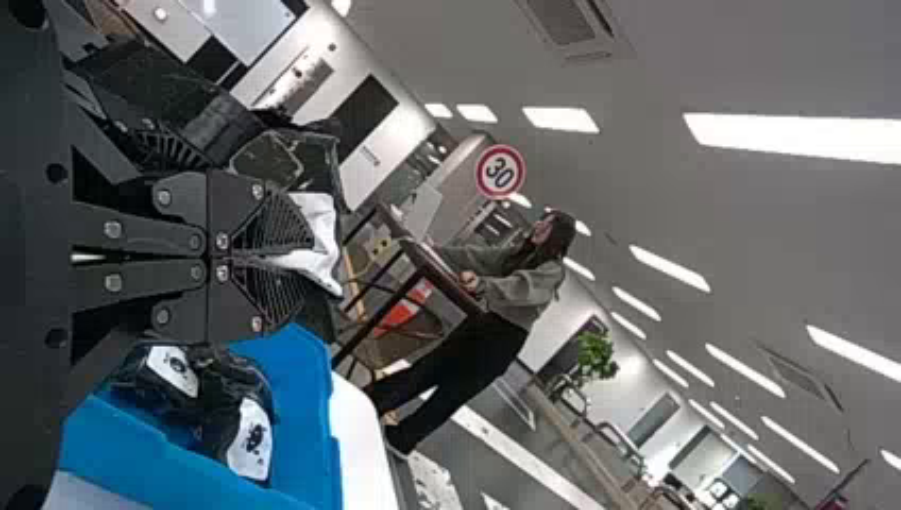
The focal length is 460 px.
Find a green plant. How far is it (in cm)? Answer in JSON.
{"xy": [598, 355], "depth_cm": 662.1}
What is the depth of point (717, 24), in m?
2.244
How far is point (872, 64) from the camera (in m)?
1.851
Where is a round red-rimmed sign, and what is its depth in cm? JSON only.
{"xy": [500, 173], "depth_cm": 404.9}
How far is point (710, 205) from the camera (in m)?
3.544
